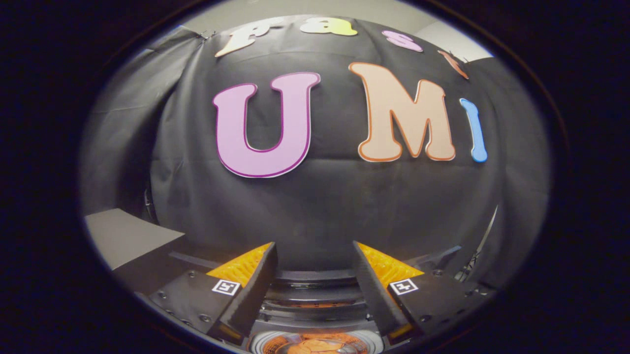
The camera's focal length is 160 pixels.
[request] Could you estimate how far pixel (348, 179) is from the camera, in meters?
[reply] The depth is 0.350 metres.
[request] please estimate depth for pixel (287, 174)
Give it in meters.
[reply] Looks like 0.359 metres.
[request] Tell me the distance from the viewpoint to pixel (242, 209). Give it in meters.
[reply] I'd estimate 0.385 metres.
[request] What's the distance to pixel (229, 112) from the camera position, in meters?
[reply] Around 0.352 metres.
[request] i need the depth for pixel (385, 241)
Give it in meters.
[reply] 0.372 metres from the camera.
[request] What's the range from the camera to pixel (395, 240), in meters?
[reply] Maybe 0.371 metres.
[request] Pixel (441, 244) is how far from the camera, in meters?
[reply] I'd say 0.373 metres.
